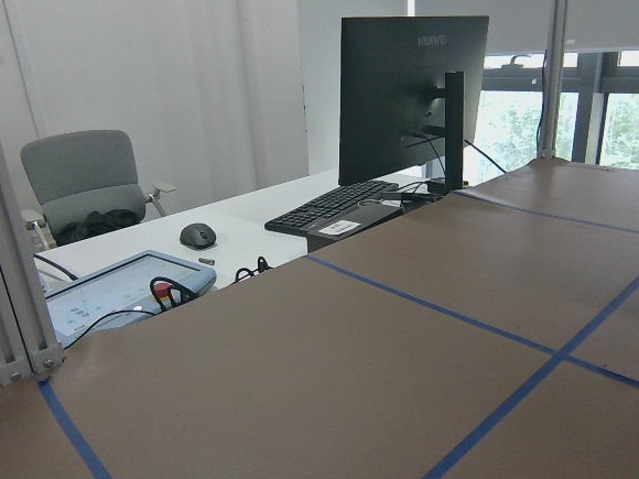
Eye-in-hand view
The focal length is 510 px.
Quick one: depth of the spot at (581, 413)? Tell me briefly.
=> 17.3 in or so.
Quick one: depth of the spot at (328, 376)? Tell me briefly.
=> 20.0 in or so.
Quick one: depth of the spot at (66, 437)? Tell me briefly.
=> 17.6 in or so.
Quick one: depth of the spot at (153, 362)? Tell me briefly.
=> 21.5 in or so.
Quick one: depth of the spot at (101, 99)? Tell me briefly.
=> 92.3 in or so.
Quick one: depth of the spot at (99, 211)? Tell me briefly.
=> 85.2 in or so.
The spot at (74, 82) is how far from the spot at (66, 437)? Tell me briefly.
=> 85.9 in
